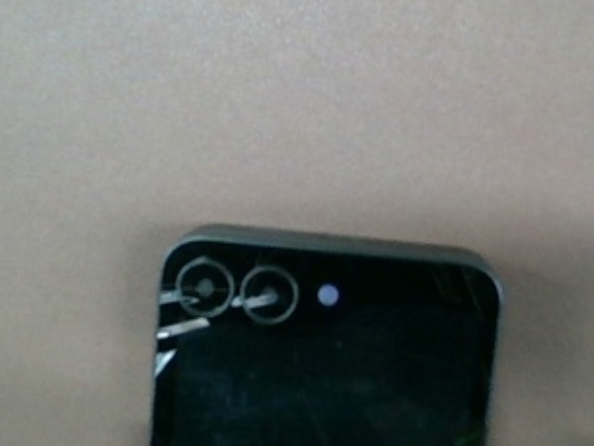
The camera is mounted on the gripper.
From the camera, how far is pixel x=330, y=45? 0.163 m
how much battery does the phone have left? Can't tell the battery level from this photo.
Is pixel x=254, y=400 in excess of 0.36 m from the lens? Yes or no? no
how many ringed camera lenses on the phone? two lenses
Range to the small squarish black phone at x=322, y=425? 0.157 m
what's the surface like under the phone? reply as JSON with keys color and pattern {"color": "beige", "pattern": "plain"}
